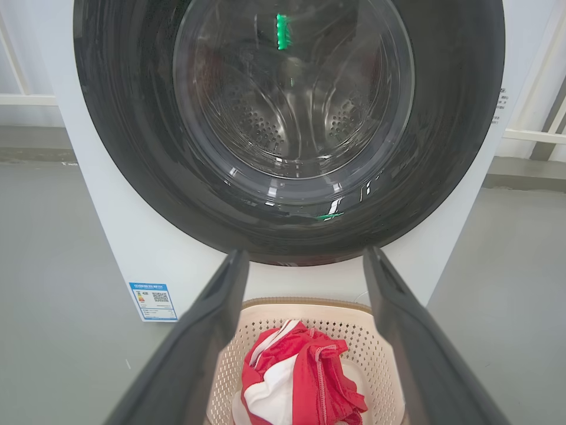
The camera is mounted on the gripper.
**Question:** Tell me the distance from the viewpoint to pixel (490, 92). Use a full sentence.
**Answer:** By my estimate, pixel (490, 92) is 12.4 inches from the camera.

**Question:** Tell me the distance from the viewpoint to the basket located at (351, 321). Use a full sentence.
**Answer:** By my estimate, the basket located at (351, 321) is 20.5 inches from the camera.

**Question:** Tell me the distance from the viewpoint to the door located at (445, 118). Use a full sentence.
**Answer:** By my estimate, the door located at (445, 118) is 14.1 inches from the camera.

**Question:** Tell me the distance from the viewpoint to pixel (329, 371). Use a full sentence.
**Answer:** By my estimate, pixel (329, 371) is 17.0 inches from the camera.

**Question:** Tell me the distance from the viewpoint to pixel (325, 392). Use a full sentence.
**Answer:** By my estimate, pixel (325, 392) is 15.8 inches from the camera.

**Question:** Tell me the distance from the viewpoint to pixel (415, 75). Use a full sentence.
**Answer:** By my estimate, pixel (415, 75) is 13.7 inches from the camera.

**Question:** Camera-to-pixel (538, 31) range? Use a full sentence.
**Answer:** In this image, the depth of pixel (538, 31) is roughly 11.4 inches.

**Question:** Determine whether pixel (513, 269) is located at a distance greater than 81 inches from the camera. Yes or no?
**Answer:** no

